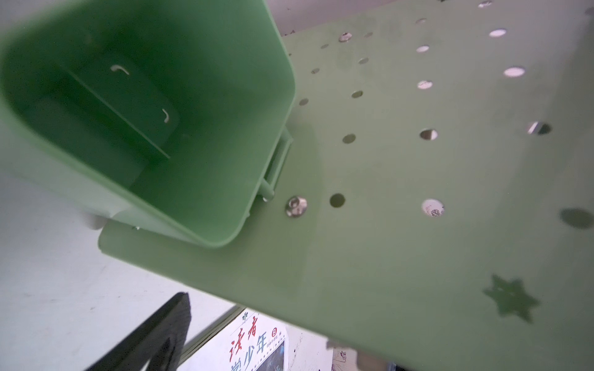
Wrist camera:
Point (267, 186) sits 8.8 cm from the camera.
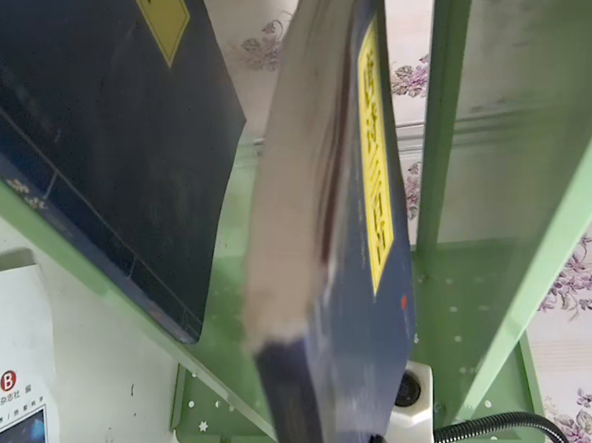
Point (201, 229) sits 22.8 cm from the camera.
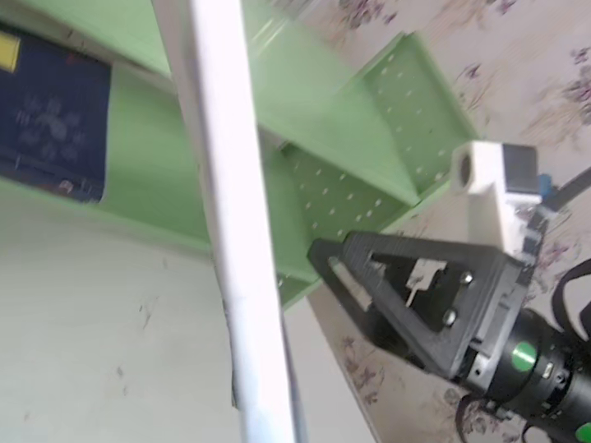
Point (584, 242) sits 72.1 cm from the camera.
